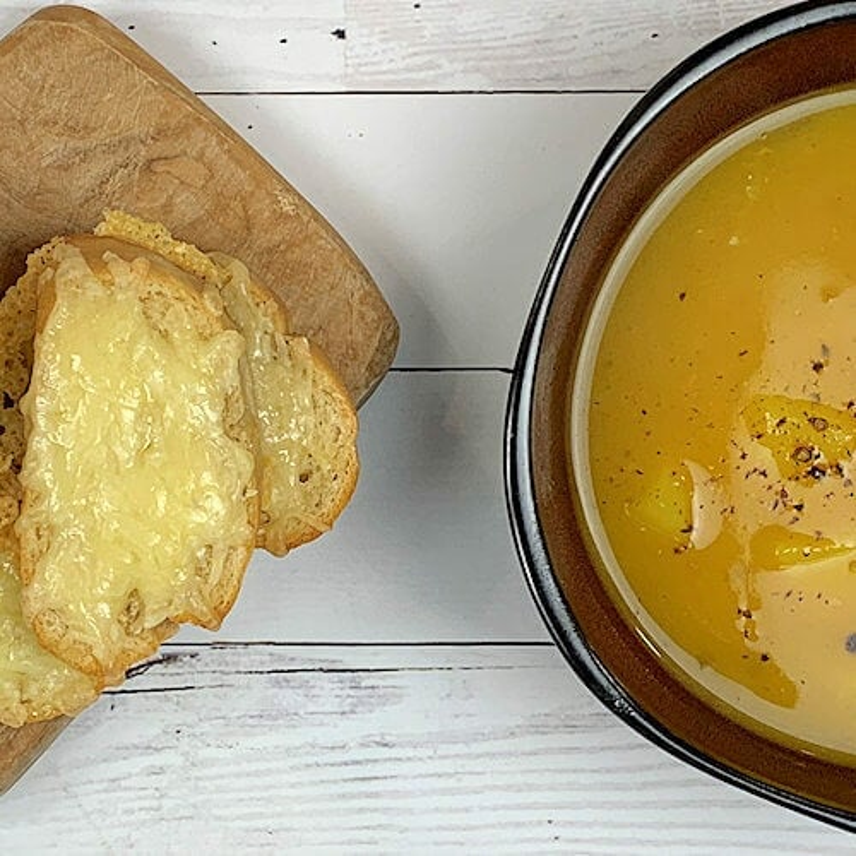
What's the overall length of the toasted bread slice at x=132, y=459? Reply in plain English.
In real life, the toasted bread slice at x=132, y=459 is about 10.5 cm long.

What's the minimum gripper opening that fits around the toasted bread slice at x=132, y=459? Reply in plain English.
For the toasted bread slice at x=132, y=459, the width is 5.5 cm.

